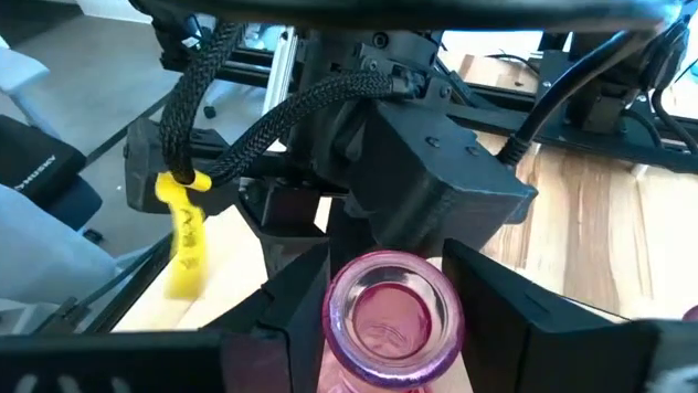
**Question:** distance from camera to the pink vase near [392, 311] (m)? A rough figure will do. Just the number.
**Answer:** 0.09

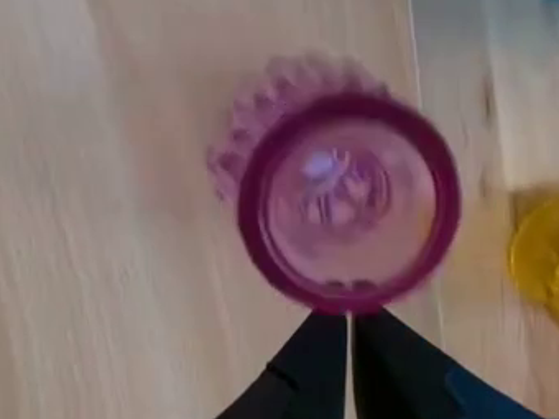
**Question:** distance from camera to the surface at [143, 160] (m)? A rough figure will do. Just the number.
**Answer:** 0.20

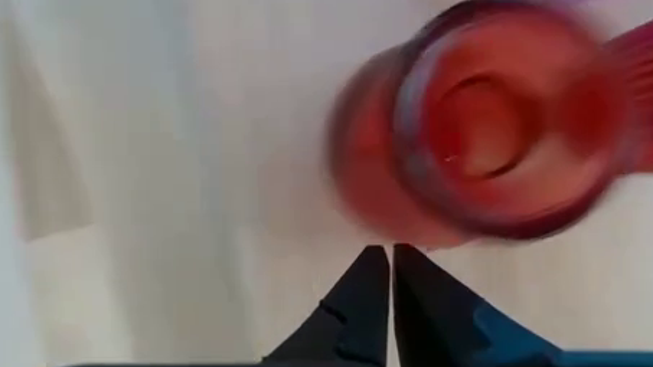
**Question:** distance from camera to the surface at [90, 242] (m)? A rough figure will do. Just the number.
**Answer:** 0.23

